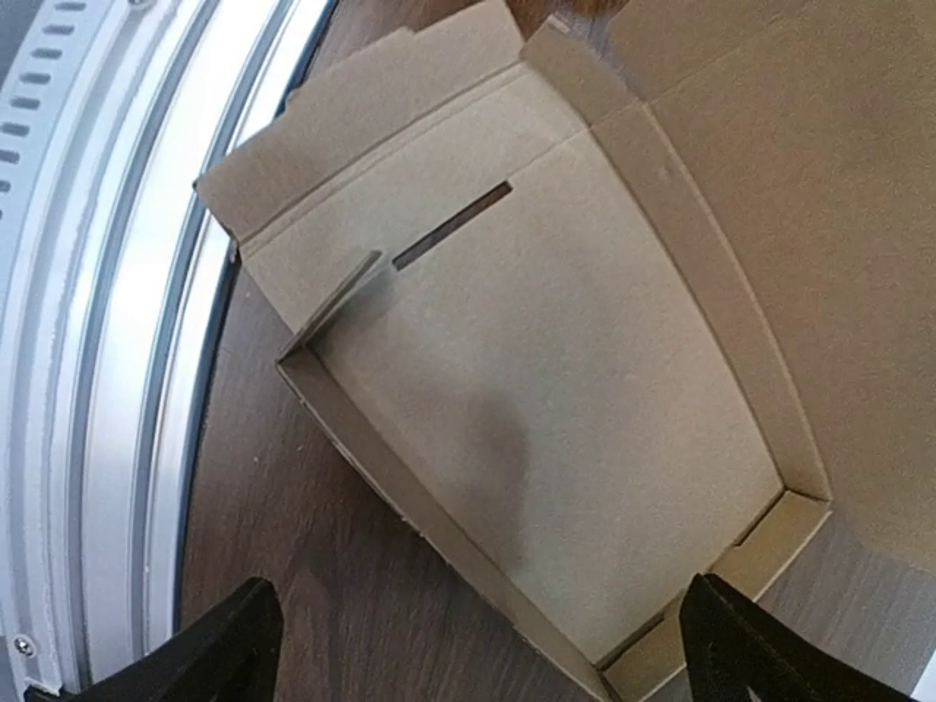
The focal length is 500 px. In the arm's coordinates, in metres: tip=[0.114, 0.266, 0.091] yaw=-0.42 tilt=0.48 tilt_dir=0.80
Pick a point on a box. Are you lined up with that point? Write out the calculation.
Box: pixel (603, 310)
Where the gripper would land: (447, 523)
Offset right in the image: about 0.057 m
Offset up in the image: about 0.070 m
Image right, in the arm's axes = (cos(yaw), sin(yaw)) = (cos(-0.42), sin(-0.42)) = (0.913, -0.408)
Image up, in the arm's axes = (-sin(yaw), cos(yaw)) = (0.408, 0.913)
Move = offset right * image right + offset up * image up = 0.057 * (0.913, -0.408) + 0.070 * (0.408, 0.913) = (0.081, 0.041) m
Goal = tip + move = (0.114, 0.266) + (0.081, 0.041) = (0.195, 0.307) m
Distance to move = sqrt(0.081^2 + 0.041^2) = 0.091 m
Lined up (within 0.02 m)? 0.091 >= 0.02, so no
